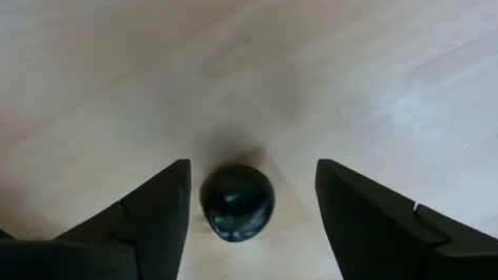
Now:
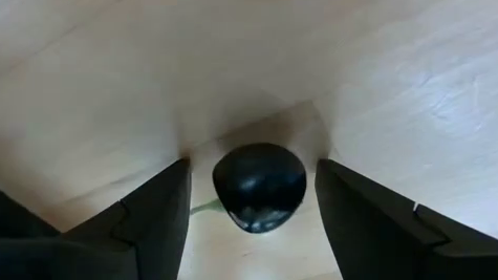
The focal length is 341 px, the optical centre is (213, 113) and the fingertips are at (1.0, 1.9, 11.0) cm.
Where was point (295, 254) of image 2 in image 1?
[273, 265]
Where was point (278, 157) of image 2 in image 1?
[252, 176]
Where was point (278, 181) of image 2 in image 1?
[252, 197]
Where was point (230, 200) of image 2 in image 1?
[214, 213]
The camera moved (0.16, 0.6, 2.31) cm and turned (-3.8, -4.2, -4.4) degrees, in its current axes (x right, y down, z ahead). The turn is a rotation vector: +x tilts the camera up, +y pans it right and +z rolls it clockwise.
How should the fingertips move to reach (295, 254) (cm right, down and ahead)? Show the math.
In image 1: (273, 265)
Lens distortion: small
Corrected for the turn = (273, 265) rotated by (3.8, 4.2, 4.4) degrees = (286, 246)
Parallax in x = 286 - 295 = -9 px, too small to triangulate
Depth: about 15.0 cm
Right of the camera = (x - centre x) * depth / focal length = (295 - 213) * 15.0 / 341 = 3.6 cm
Down from the camera = (y - centre y) * depth / focal length = (254 - 113) * 15.0 / 341 = 6.2 cm
From the fingertips = (right, down, depth) - fingertips = (3.6, 6.2, 15.0) - (1.0, 1.9, 11.0) = (2.6, 4.3, 4.0) cm
Would the fingertips close on that exact spot? no
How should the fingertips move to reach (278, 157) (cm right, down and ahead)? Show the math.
In image 1: (252, 176)
Lens distortion: small
Corrected for the turn = (252, 176) rotated by (3.8, 4.2, 4.4) degrees = (273, 157)
Parallax in x = 273 - 278 = -5 px, too small to triangulate
Depth: about 10.0 cm
Right of the camera = (x - centre x) * depth / focal length = (278 - 213) * 10.0 / 341 = 1.9 cm
Down from the camera = (y - centre y) * depth / focal length = (157 - 113) * 10.0 / 341 = 1.3 cm
From the fingertips = (right, down, depth) - fingertips = (1.9, 1.3, 10.0) - (1.0, 1.9, 11.0) = (0.9, -0.6, -1.0) cm
Would the fingertips close on that exact spot? yes
